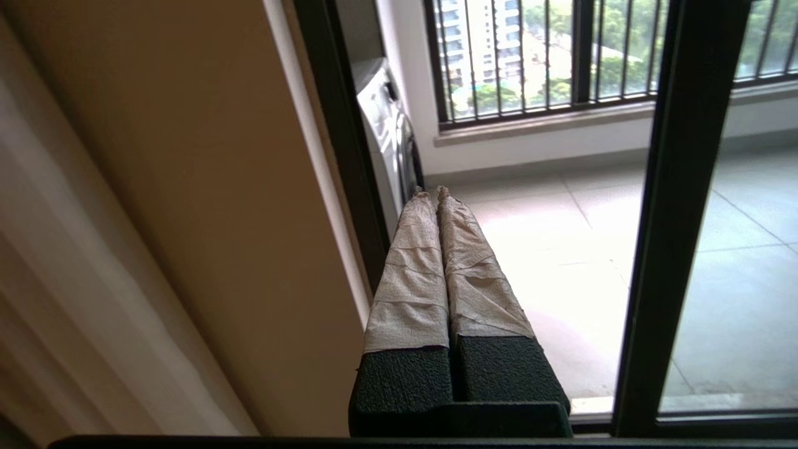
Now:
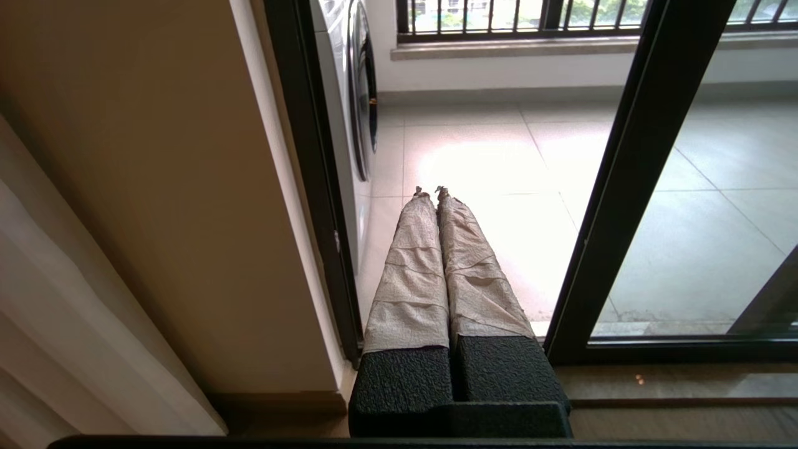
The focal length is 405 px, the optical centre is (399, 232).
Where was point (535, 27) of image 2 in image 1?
[567, 103]
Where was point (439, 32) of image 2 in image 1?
[476, 118]
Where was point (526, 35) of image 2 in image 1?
[559, 111]
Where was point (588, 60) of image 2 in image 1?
[624, 126]
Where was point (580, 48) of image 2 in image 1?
[613, 117]
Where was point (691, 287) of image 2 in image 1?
[770, 352]
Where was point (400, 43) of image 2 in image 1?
[442, 131]
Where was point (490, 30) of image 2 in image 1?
[524, 110]
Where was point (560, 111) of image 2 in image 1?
[602, 177]
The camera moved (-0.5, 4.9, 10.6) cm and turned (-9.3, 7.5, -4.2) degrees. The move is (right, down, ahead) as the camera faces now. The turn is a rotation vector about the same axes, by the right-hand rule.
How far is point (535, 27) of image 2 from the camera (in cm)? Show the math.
In image 1: (567, 103)
Lens distortion: small
With the camera's turn undone = (567, 103) rotated by (9.3, -7.5, 4.2) degrees = (528, 46)
Shift in y = 46 − 27 = 19 px
Pixels from centre = 46 − 232 = -186 px
Depth = (focal length × move down − pixels from centre × move ahead) ÷ shift = (405 × 4.9 − (-186) × 10.6) ÷ 19 = (1984.5 − (-1971.6)) ÷ 19 = 3956.1 ÷ 19 = 208.2 cm
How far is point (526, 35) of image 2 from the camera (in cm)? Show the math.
In image 1: (559, 111)
Lens distortion: small
With the camera's turn undone = (559, 111) rotated by (9.3, -7.5, 4.2) degrees = (519, 53)
Shift in y = 53 − 35 = 18 px
Pixels from centre = 53 − 232 = -179 px
Depth = (focal length × move down − pixels from centre × move ahead) ÷ shift = (405 × 4.9 − (-179) × 10.6) ÷ 18 = (1984.5 − (-1897.4)) ÷ 18 = 3881.9 ÷ 18 = 215.7 cm
